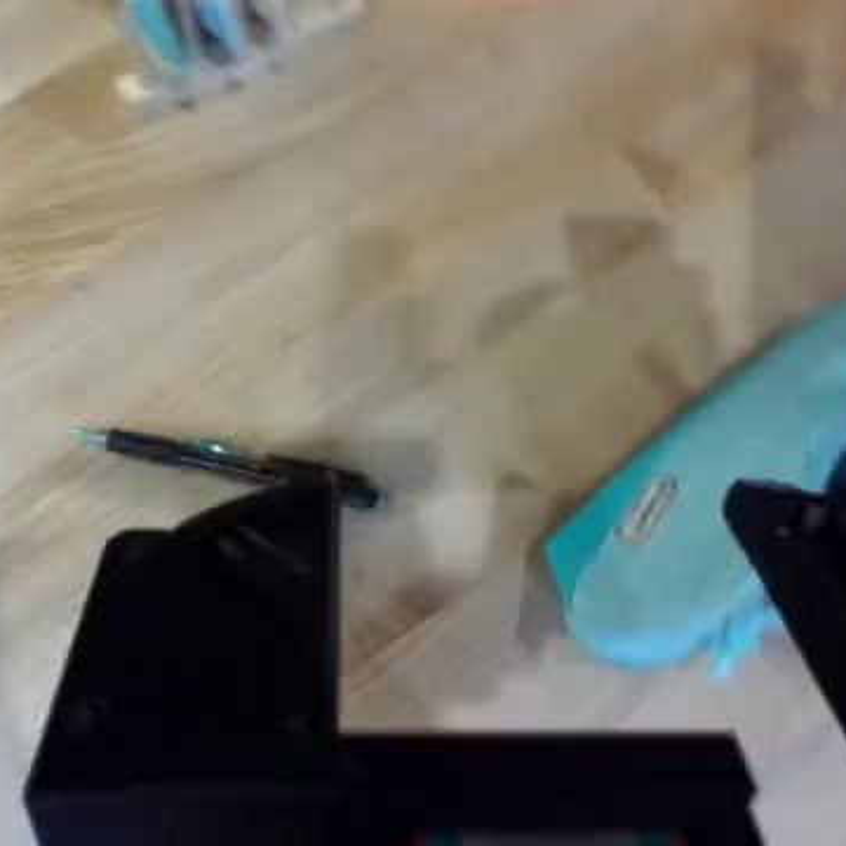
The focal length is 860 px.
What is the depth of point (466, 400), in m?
0.419
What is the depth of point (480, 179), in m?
0.434
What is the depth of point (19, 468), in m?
0.394
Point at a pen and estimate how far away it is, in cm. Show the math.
Location: (229, 461)
Endpoints: (91, 430), (382, 495)
Size in the image = √((382 - 91)² + (495 - 430)²) = 298 px
Physical size ≈ 13.8 cm
Distance from the camera = focal length · physical size / size in the image = 860 · 13.8 / 298 = 39.8 cm
